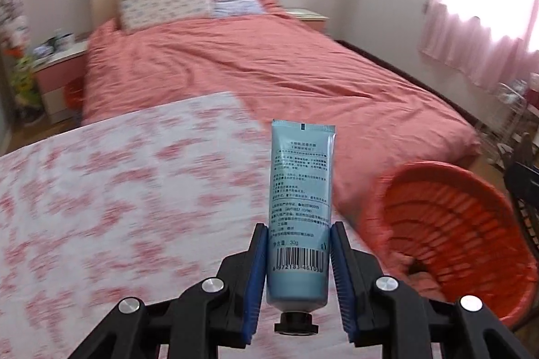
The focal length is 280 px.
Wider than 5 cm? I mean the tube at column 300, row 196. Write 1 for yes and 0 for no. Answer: 0
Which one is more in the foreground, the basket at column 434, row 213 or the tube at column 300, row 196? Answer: Pretty sure it's the tube.
